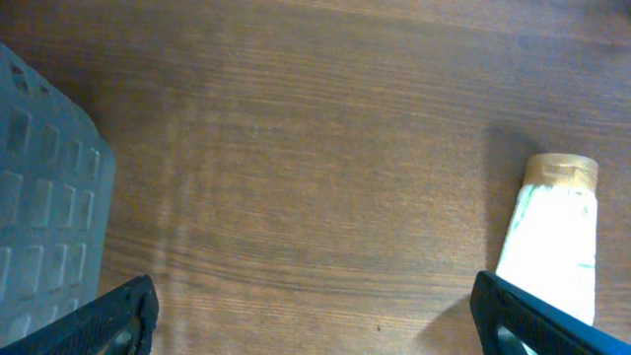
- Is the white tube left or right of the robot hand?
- right
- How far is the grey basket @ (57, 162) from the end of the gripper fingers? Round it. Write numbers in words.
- twenty centimetres
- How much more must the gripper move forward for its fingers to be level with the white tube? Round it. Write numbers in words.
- thirteen centimetres
